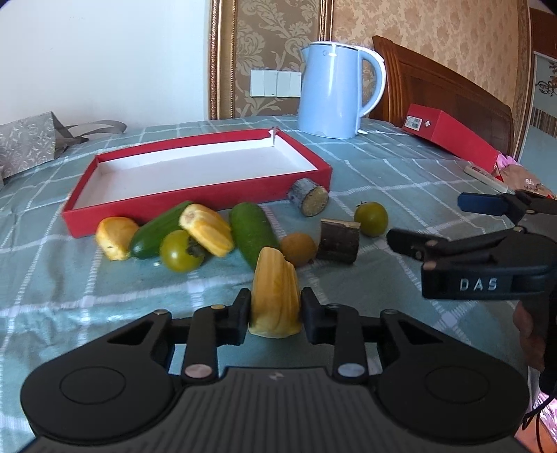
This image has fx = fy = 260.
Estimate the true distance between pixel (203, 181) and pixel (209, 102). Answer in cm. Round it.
50

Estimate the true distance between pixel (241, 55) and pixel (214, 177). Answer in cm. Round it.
56

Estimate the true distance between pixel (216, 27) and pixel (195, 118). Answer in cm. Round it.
33

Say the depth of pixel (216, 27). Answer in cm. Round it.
57

